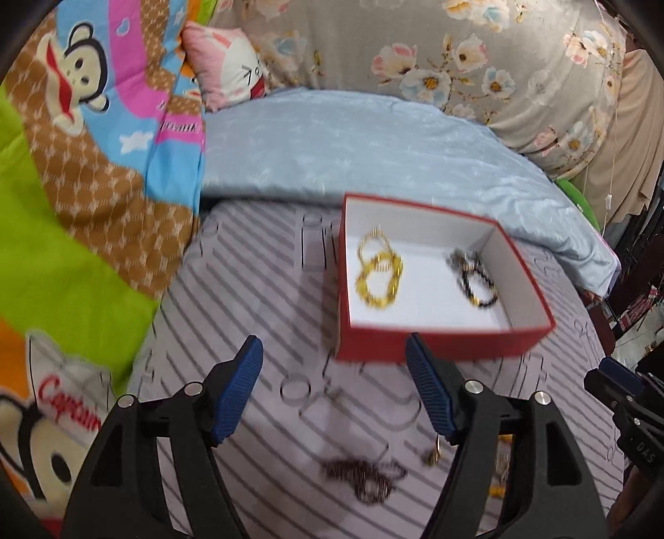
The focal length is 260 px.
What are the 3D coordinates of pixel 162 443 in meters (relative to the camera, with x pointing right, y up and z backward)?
(-0.138, -0.142, -0.137)

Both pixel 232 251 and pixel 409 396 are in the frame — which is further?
pixel 232 251

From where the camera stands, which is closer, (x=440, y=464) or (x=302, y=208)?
(x=440, y=464)

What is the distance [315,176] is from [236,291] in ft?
0.701

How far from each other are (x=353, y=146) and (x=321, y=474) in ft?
1.731

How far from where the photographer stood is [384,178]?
15.66 inches

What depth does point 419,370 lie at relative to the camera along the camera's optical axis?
9.3cm

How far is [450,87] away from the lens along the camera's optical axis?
80.5 cm

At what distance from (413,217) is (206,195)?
0.302 metres

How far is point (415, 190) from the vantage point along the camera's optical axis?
15.17 inches

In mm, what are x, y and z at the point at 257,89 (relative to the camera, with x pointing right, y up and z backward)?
(-276, 667, -746)

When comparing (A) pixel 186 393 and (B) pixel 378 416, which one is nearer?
(A) pixel 186 393

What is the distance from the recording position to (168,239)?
0.995 ft

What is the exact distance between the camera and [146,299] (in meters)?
0.264

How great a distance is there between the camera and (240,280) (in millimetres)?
264

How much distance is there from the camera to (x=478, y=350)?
203 mm

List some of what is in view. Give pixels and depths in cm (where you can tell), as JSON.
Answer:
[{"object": "light blue quilt", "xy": [365, 154], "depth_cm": 46.1}, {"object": "small charm", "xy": [434, 454], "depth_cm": 16.3}, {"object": "cartoon monkey blanket", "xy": [83, 166]}, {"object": "floral pillow", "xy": [457, 54]}, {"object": "dark brown bead bracelet", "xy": [365, 477]}]

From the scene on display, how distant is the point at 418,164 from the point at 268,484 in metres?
0.553
